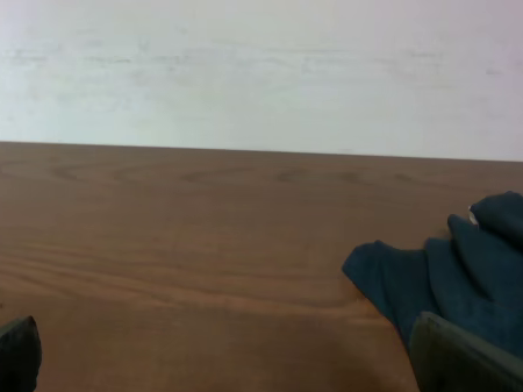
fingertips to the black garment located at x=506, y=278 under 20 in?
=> Yes
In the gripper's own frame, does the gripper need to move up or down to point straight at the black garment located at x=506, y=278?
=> Down
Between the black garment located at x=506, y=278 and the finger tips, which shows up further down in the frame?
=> The finger tips
